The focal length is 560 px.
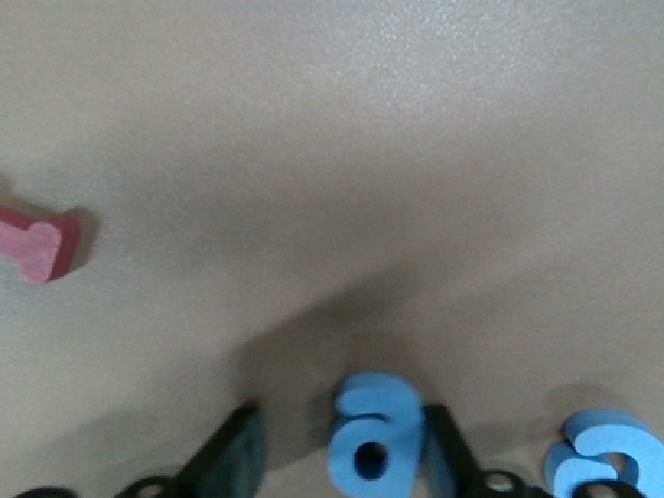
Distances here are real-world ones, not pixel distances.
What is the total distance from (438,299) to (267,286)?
0.044 m

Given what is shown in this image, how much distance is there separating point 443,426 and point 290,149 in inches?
3.11

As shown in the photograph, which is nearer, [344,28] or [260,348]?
[344,28]

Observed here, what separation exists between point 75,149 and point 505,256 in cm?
11.1

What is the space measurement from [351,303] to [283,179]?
0.119 feet

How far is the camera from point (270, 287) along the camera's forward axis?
147mm

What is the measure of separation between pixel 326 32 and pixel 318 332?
75 millimetres

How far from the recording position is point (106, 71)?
137mm

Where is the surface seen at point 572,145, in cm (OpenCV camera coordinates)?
(5.9, -2.6, 13.3)

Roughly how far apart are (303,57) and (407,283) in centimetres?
6.2

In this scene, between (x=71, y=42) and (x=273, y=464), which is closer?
(x=71, y=42)

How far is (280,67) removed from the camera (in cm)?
13.3

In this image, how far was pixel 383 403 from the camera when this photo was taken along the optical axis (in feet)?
0.469

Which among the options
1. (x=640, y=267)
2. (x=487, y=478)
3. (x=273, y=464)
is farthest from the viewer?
(x=273, y=464)

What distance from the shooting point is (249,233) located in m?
0.144

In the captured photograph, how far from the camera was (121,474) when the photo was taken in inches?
6.39

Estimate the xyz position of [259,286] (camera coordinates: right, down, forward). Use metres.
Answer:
(-0.019, 0.010, 0.147)

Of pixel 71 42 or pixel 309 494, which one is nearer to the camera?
pixel 71 42

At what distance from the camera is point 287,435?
0.513 ft

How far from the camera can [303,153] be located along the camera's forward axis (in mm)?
138

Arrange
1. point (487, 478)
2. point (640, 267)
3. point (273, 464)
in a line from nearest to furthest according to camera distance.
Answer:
1. point (487, 478)
2. point (640, 267)
3. point (273, 464)

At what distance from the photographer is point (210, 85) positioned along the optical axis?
0.136 m

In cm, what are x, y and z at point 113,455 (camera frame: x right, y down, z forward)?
(-6.0, 5.7, 16.1)
